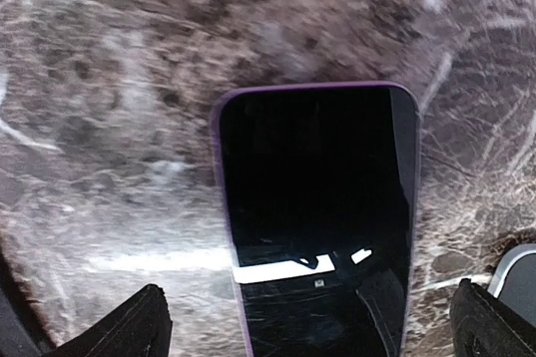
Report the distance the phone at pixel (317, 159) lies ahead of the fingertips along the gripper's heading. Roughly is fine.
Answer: That'd be 4 centimetres.
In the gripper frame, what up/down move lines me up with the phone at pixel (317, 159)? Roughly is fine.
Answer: Move the gripper 3 centimetres up.
